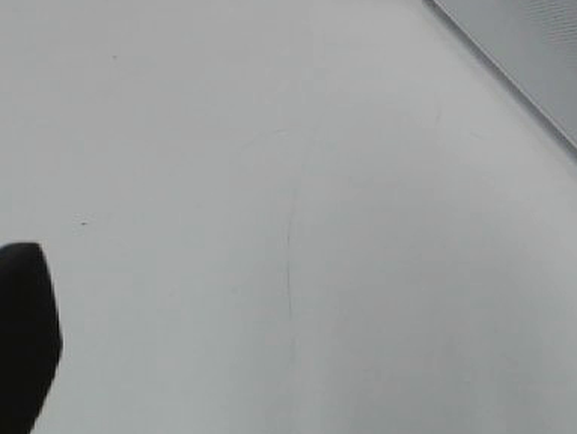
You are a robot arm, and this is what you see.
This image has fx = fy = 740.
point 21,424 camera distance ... 12 cm.
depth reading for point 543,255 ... 41 cm.
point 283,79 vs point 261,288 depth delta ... 8 cm.
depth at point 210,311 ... 40 cm.
